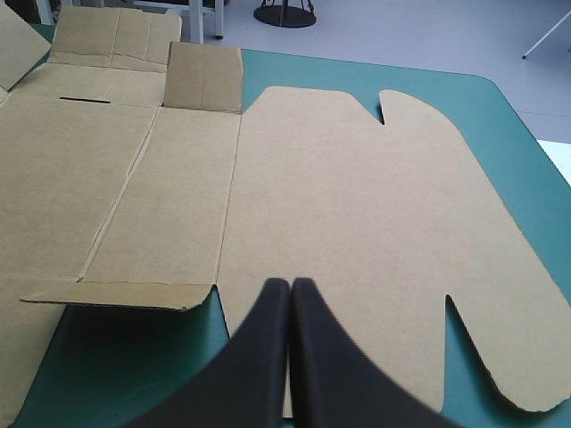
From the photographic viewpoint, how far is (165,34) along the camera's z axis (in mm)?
579

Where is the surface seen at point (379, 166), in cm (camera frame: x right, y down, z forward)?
(9.9, -2.8, 46.1)

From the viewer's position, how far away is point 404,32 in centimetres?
307.2

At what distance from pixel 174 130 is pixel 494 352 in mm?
349

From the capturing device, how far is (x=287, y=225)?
0.385m

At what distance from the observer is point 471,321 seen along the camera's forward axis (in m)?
0.324

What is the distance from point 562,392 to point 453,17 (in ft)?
11.996

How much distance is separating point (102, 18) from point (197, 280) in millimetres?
422

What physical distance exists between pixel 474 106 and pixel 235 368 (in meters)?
0.616

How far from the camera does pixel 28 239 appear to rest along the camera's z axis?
1.090 ft

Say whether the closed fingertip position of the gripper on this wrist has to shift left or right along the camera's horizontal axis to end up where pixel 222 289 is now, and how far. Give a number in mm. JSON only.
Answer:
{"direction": "left", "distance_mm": 46}

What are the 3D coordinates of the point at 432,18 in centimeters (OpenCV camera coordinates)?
(111.5, -132.3, 335.7)

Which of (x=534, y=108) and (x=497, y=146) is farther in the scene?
(x=534, y=108)

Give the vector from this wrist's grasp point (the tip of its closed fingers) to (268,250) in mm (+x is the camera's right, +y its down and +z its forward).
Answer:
(-14, 13, 228)

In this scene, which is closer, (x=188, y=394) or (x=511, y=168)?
(x=188, y=394)

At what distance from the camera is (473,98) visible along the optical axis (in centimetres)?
63.0

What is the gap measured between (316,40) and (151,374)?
2.764m

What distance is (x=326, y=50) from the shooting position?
106.50 inches

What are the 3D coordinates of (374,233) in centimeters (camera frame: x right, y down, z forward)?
(7.8, 3.5, 38.2)

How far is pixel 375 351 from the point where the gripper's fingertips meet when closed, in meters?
0.196

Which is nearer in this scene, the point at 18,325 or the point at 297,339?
the point at 297,339

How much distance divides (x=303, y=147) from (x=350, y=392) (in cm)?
42.2

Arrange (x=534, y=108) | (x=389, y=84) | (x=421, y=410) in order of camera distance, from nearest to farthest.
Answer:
1. (x=421, y=410)
2. (x=389, y=84)
3. (x=534, y=108)

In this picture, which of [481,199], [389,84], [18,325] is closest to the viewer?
[18,325]

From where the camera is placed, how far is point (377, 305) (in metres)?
0.322

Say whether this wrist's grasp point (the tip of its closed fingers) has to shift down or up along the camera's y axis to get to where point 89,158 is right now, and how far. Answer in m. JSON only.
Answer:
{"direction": "up", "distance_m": 0.065}

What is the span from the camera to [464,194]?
442 mm
